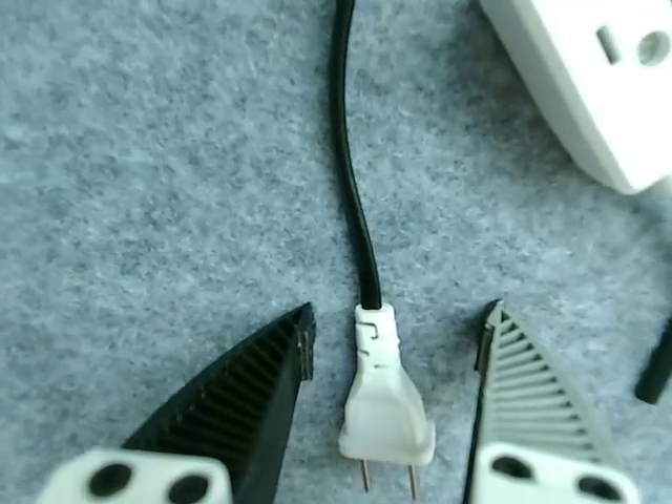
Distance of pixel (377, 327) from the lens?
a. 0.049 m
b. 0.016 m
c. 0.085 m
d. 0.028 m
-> c.
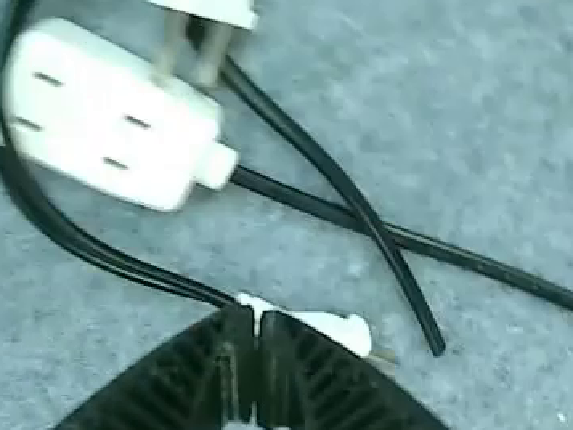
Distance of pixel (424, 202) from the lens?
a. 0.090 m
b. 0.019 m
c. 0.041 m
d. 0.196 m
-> d.
